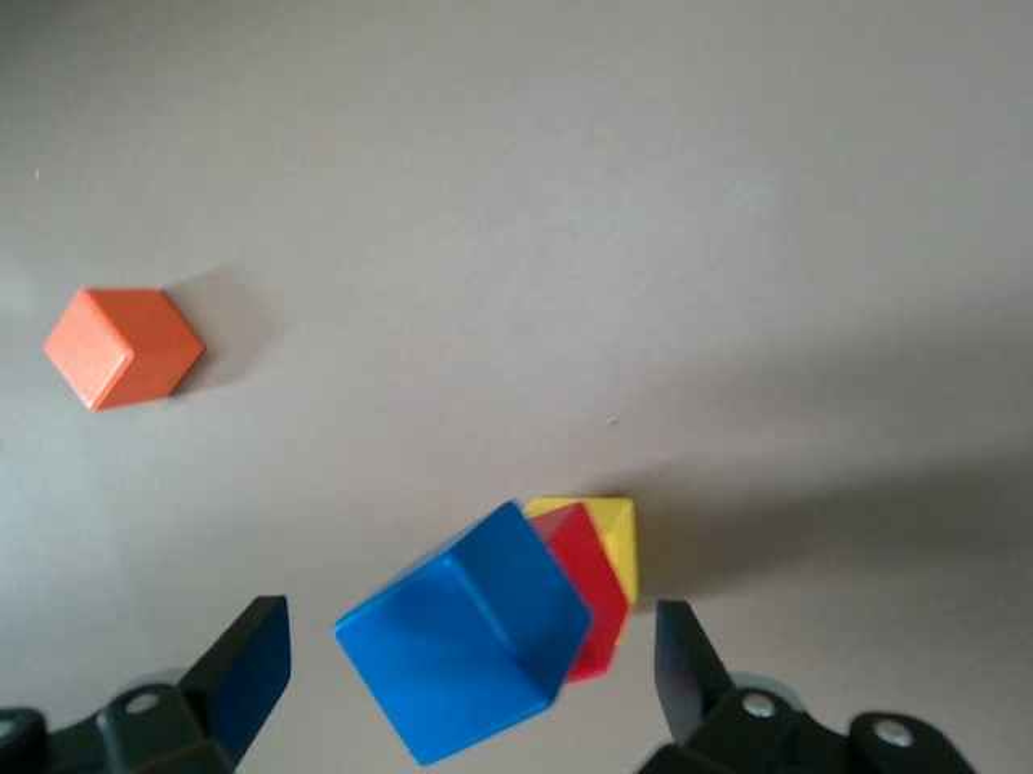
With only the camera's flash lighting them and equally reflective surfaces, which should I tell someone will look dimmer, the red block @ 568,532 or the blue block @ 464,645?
The red block.

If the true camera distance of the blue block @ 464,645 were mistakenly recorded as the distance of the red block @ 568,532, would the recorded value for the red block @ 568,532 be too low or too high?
Too low.

